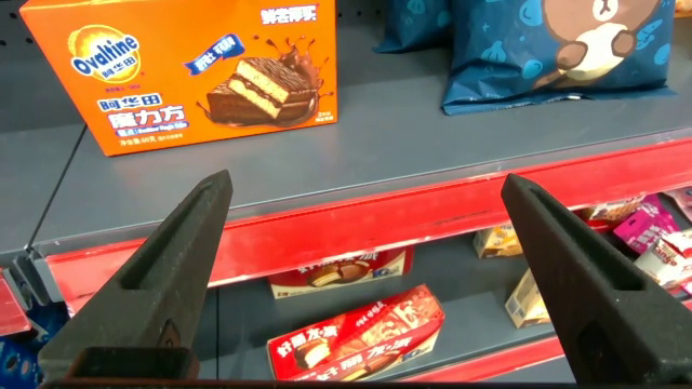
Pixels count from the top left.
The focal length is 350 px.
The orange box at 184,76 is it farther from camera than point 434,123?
Nope.
